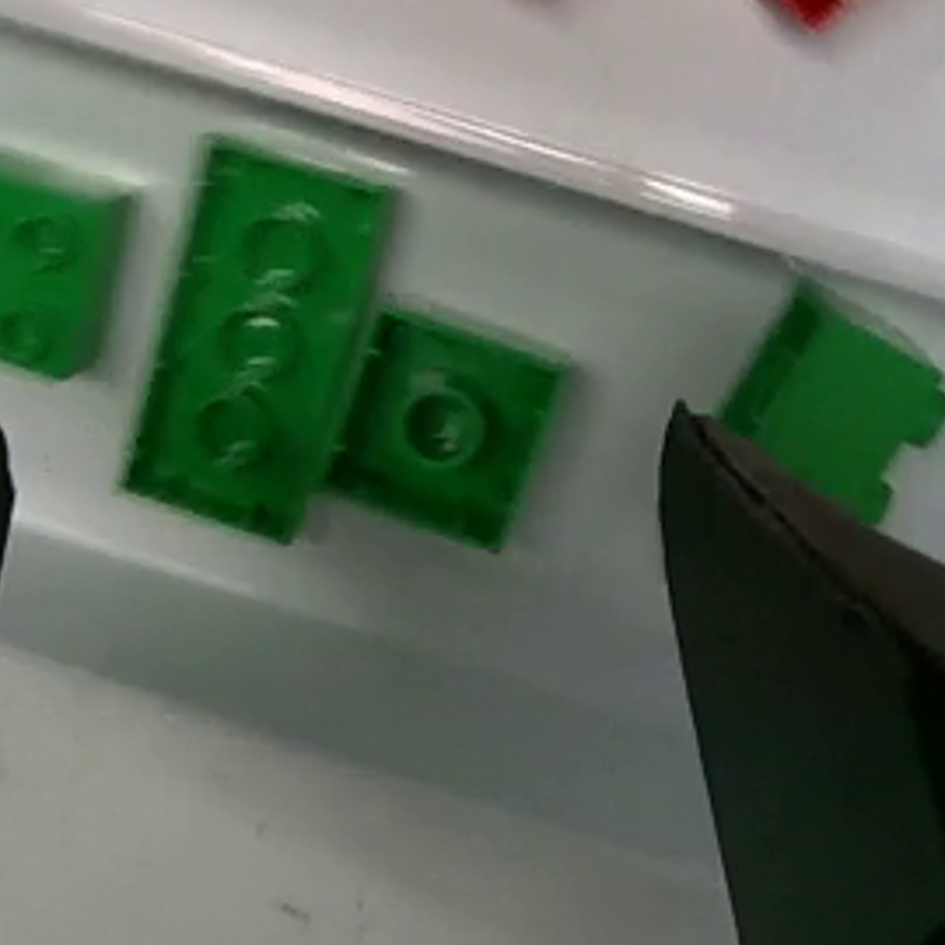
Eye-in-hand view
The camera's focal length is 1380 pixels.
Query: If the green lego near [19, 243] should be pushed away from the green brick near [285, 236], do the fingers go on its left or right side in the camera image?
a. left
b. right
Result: b
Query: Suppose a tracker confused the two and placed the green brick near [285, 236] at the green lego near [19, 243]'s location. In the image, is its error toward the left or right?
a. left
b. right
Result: a
